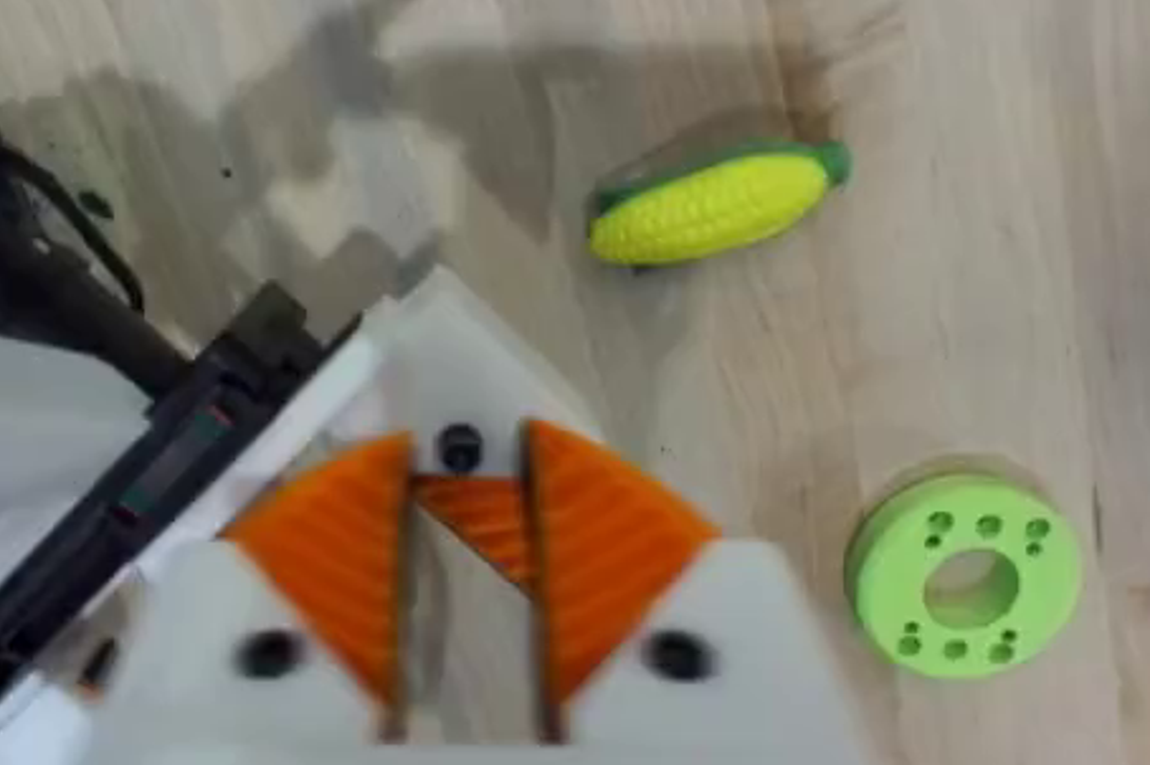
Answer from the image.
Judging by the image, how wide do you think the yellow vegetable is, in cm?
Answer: 3.0cm
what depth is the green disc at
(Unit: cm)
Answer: 39.4cm
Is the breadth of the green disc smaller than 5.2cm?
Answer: no
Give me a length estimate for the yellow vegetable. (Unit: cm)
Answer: 9.4cm
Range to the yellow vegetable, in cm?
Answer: 32.8cm
